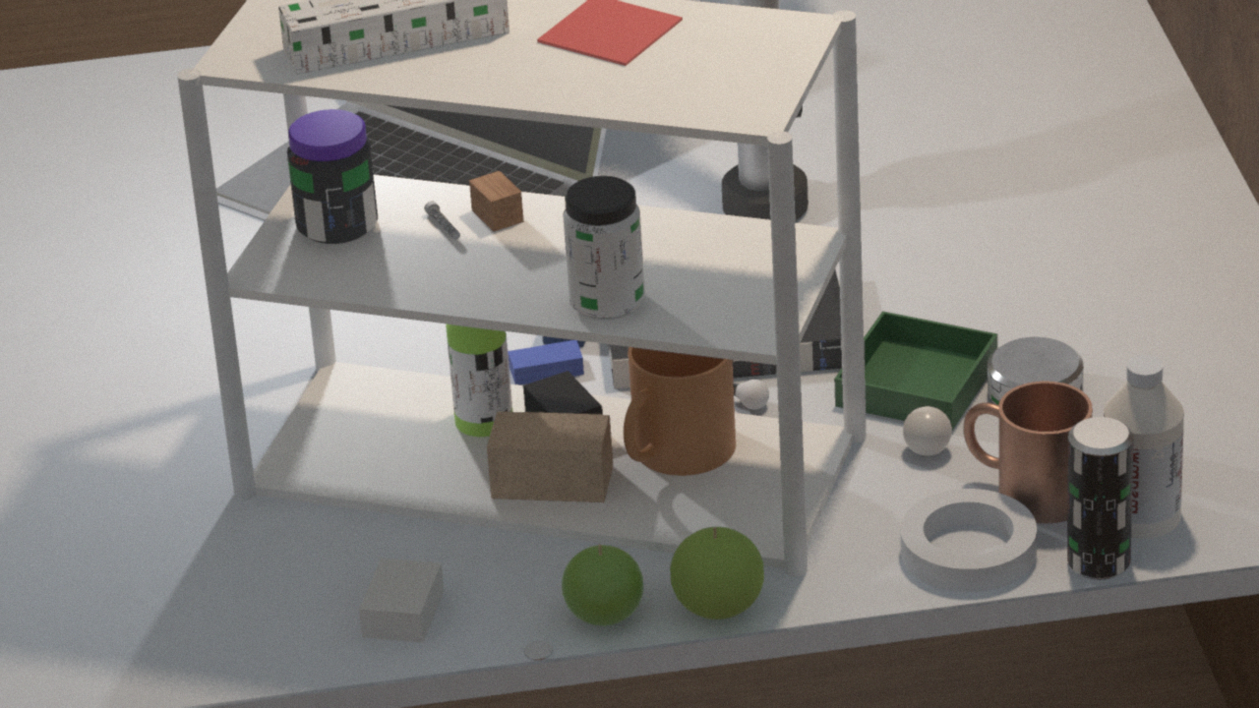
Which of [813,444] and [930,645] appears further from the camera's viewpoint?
[930,645]

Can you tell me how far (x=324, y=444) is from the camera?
3.449 metres

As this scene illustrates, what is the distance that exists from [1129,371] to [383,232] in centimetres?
65.0

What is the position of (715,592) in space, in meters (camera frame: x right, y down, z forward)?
(0.070, 0.195, 3.179)

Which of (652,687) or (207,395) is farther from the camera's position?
(652,687)

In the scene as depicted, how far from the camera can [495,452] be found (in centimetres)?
333.8

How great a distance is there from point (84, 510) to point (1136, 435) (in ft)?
3.009

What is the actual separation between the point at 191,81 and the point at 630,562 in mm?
534

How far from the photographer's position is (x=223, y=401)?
3.346 metres

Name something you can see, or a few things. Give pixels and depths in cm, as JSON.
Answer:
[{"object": "box", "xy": [382, 28], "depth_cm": 316.6}, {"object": "bottle", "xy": [1152, 445], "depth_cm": 323.0}]

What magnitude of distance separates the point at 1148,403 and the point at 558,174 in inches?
31.55

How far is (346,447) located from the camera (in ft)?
11.297

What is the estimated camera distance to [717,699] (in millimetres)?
4157

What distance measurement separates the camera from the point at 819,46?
10.358 ft

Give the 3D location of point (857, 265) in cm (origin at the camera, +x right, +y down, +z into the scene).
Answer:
(19.5, -7.5, 332.3)

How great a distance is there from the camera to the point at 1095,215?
371.6 centimetres

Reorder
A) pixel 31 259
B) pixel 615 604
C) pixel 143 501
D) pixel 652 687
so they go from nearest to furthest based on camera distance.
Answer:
pixel 615 604, pixel 143 501, pixel 31 259, pixel 652 687

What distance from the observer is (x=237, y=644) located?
127.10 inches
